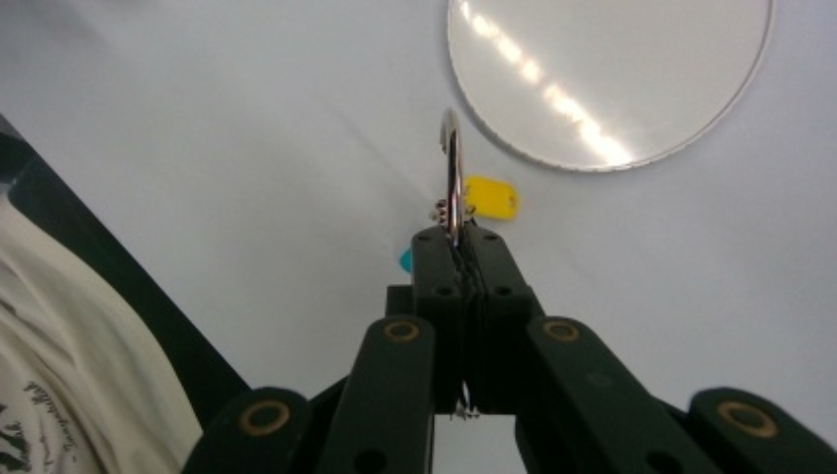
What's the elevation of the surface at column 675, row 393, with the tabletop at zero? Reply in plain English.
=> Its height is 0.0 inches.
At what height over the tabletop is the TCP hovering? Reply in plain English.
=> The drop is 6.2 inches.
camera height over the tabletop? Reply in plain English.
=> It's 10.6 inches up.
